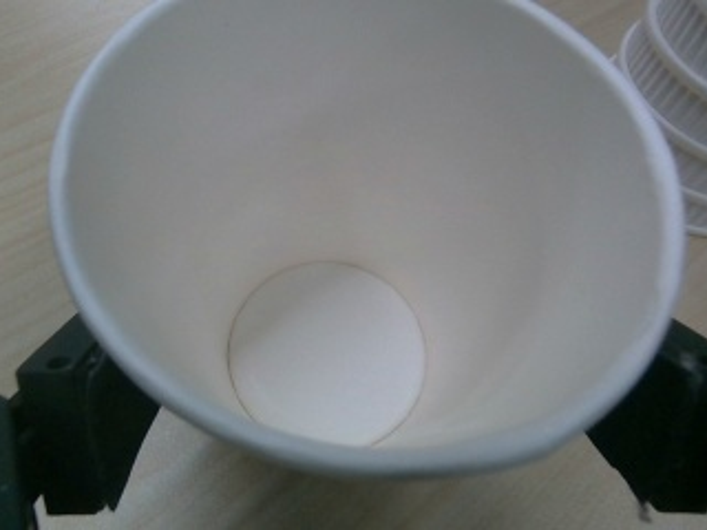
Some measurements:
[request] How far away does the cup located at x=361, y=221 sit from the point where this was shot? A rough figure will do. Write numbers in words.
[reply] twelve centimetres
[request] how far between the spot at pixel x=45, y=480 and the cup located at x=361, y=221
A rough figure will do. Write numbers in words.
[reply] eight centimetres
[request] Quick one: the spot at pixel x=259, y=310 nearer the lens than the spot at pixel x=697, y=151? True or false?
[reply] true
[request] Find the depth of the spot at pixel x=226, y=425. A rough figure will do. Write numbers in words.
[reply] five centimetres
[request] How far is the spot at pixel x=45, y=480 from where the picture was taken? A rough figure will do. Write numbers in words.
[reply] six centimetres
